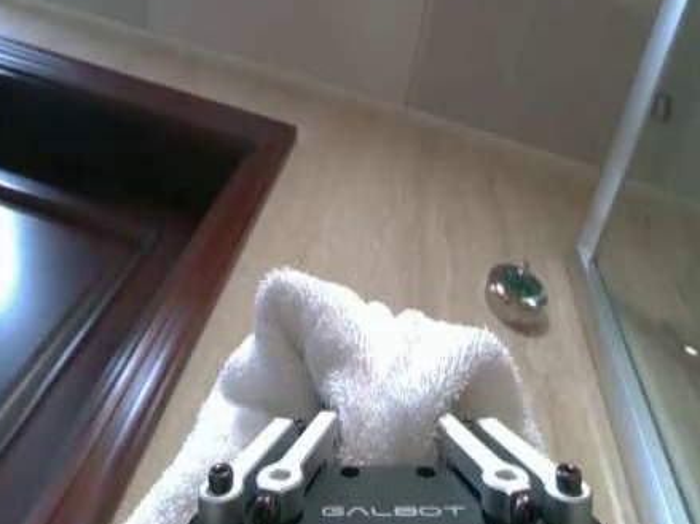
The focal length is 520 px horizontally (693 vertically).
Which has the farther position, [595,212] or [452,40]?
[452,40]

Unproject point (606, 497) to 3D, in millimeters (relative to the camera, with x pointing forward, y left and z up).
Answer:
(543, -268, -185)

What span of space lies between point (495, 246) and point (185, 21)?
76.4 centimetres

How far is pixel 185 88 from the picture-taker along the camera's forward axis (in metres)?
1.040

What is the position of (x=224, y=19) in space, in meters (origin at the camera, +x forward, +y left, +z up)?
(1.115, 0.275, 0.397)

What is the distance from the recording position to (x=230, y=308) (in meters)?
0.629

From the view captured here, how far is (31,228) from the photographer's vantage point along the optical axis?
32.54 inches

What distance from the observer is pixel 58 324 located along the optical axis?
699 mm

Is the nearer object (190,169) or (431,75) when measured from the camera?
(190,169)

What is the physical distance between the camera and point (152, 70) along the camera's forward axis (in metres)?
1.060

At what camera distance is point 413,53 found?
1.083 m

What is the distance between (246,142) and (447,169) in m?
0.390

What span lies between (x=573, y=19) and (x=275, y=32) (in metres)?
0.613

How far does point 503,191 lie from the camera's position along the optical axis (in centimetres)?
100.0

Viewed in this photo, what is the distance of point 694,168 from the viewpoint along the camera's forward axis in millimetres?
634

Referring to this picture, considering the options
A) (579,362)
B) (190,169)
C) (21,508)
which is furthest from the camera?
(190,169)

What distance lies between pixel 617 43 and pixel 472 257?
1.661 ft

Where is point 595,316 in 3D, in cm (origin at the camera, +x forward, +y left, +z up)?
(73.3, -34.9, -5.8)

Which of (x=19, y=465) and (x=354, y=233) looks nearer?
(x=19, y=465)

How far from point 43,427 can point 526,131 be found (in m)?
0.961

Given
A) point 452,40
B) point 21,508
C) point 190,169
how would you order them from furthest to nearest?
point 452,40
point 190,169
point 21,508

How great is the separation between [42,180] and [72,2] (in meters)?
0.411

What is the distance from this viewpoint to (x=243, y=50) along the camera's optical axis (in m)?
1.134
